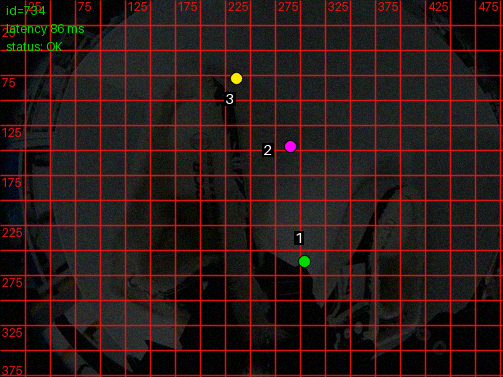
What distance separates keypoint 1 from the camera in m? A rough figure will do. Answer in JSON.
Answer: {"result_m": 0.17}
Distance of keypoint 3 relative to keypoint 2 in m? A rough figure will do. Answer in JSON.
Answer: {"result_m": 0.10}
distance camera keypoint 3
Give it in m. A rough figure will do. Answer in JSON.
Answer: {"result_m": 0.15}
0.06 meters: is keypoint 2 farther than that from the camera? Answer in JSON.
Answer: {"result": true}
